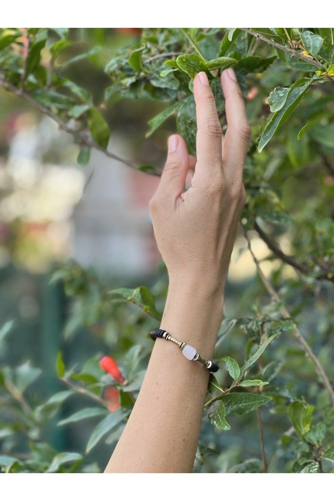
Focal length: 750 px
(1) How much distance separates the camera from the beaded bracelet?
Solution: ~0.606 m
(2) How much distance separates the camera from the point at (232, 405)?
Solution: ~0.644 m
(3) How much distance separates the camera from the point at (131, 80)?
Solution: ~0.727 m
(4) How much distance separates the camera from the point at (180, 161)?
Solution: ~0.679 m
(5) How much distance separates the camera from the point at (4, 73)?
Solution: ~0.797 m
(6) Let me check the distance from the beaded bracelet at (184, 349) to the point at (131, 80).
Solution: ~0.275 m
